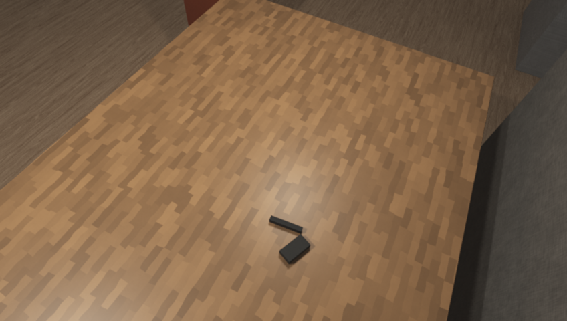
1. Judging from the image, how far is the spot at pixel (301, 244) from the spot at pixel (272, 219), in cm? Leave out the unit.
10
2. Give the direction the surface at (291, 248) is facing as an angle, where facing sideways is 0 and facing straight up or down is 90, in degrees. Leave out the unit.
90
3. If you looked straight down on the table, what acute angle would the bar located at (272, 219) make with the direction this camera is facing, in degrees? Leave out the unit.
74
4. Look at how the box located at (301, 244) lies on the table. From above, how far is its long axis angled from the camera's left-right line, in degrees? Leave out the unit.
40
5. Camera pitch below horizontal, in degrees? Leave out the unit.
55
